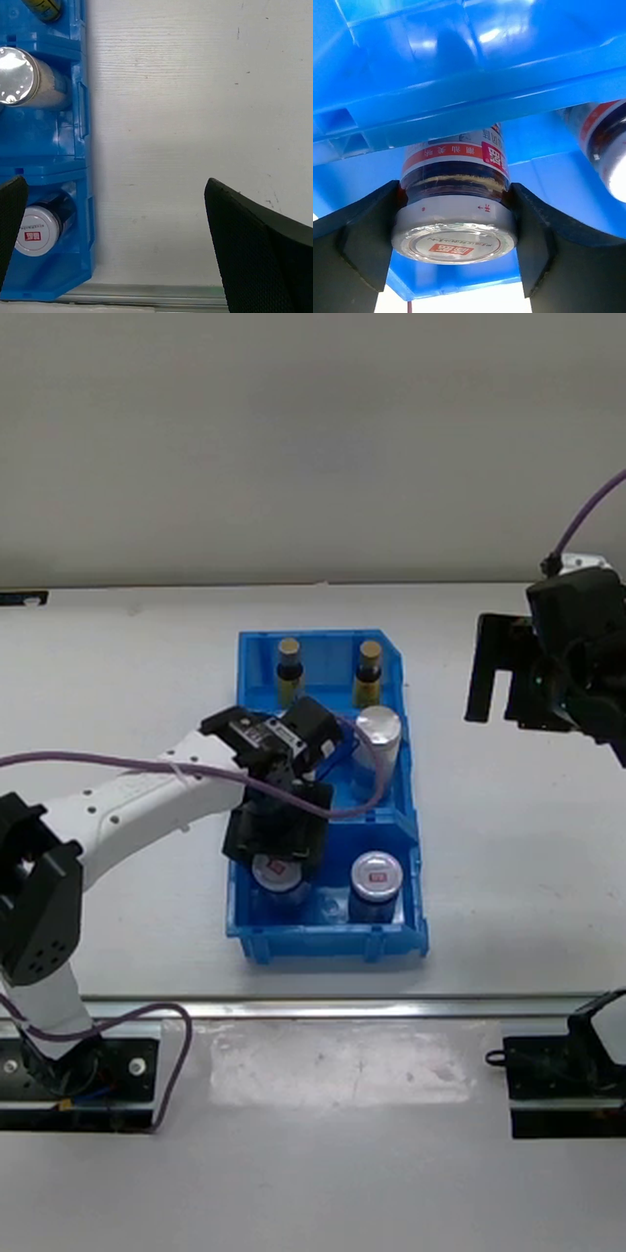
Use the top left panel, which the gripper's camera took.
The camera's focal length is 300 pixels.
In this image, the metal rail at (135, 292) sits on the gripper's right.
